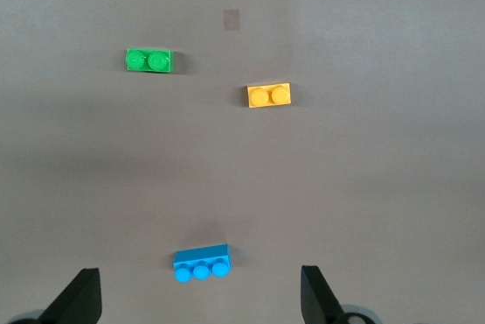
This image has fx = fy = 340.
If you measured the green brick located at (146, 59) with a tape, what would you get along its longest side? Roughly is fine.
Approximately 7 cm.
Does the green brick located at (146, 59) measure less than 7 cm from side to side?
Yes.
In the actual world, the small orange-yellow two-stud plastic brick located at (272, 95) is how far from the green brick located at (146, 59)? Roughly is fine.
Approximately 19 cm.
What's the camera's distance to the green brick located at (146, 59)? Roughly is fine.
Approximately 48 cm.
